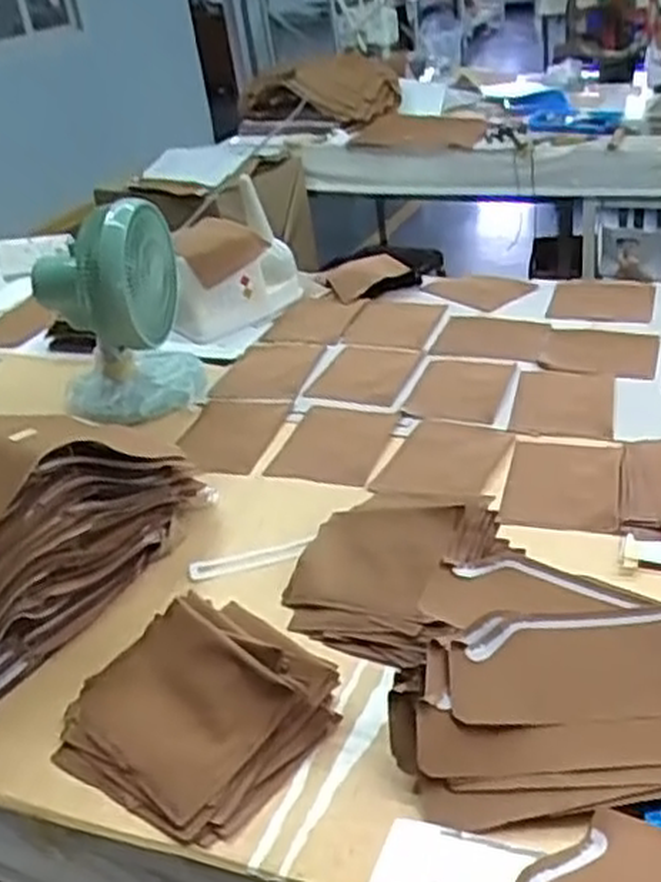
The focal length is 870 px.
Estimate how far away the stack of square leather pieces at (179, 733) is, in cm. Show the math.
Edges: (86, 680), (273, 795)
True span ≈ 19.9 cm
Span in the image = √((273 − 86)² + (795 − 680)²) = 220 px
Distance from the camera = focal length × true span / span in the image = 870 × 19.9 / 220 = 78.7 cm
